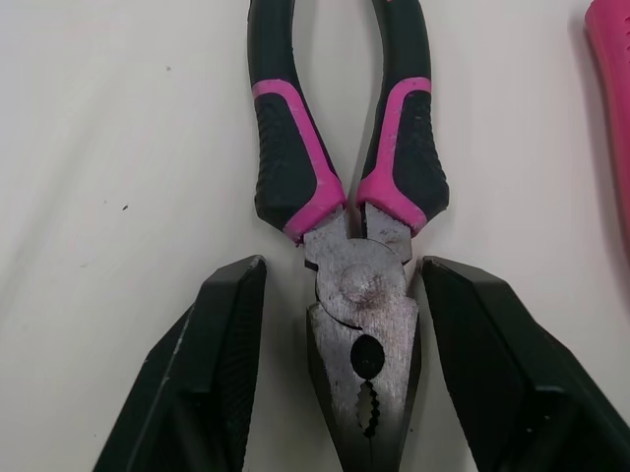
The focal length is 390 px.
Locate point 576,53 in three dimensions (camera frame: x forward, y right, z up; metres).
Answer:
(0.126, 0.087, 0.063)

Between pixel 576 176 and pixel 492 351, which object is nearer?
pixel 492 351

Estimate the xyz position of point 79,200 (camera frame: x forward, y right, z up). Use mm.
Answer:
(106, -65, 12)

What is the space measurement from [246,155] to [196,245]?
0.097 ft

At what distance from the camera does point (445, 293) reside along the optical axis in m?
0.094

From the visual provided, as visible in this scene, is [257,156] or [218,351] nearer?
[218,351]

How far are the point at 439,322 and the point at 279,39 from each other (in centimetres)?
8.5

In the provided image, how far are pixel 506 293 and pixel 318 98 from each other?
7.7 cm

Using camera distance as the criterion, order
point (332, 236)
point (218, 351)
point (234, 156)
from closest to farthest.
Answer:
point (218, 351), point (332, 236), point (234, 156)

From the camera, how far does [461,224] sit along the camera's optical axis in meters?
0.106

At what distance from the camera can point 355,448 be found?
0.077 metres

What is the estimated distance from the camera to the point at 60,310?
97 millimetres

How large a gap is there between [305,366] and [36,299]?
0.232 feet

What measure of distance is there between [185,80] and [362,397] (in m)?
0.103

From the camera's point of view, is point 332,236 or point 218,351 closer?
point 218,351

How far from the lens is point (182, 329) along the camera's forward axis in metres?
0.068

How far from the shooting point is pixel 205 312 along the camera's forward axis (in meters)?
0.072

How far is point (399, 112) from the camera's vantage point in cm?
9.8

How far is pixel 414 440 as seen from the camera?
0.307 ft

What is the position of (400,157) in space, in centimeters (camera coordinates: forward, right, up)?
(9.4, 2.1, 2.1)

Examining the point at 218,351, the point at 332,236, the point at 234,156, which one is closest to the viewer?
the point at 218,351

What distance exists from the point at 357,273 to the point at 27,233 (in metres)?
0.089

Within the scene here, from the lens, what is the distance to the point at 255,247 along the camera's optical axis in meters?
0.104
